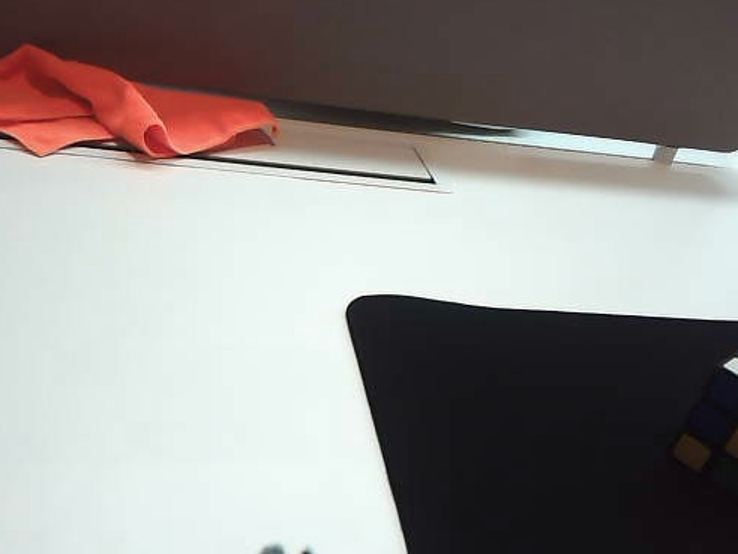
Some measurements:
From the viewpoint of this photo, the spot at (645, 329) is 18.0 inches away.
From the viewpoint of this photo, the spot at (512, 544) is 11.0 inches away.
From the viewpoint of this photo, the spot at (630, 439) is 13.9 inches away.
From the viewpoint of this photo, the spot at (123, 521) is 10.2 inches away.
From the viewpoint of this photo, the spot at (48, 430) is 11.5 inches away.
From the viewpoint of this photo, the spot at (548, 280) is 19.7 inches away.
The image puts the spot at (302, 541) at a depth of 10.4 inches.
The straight-line distance between the spot at (512, 544) and the spot at (302, 541) is 3.4 inches.
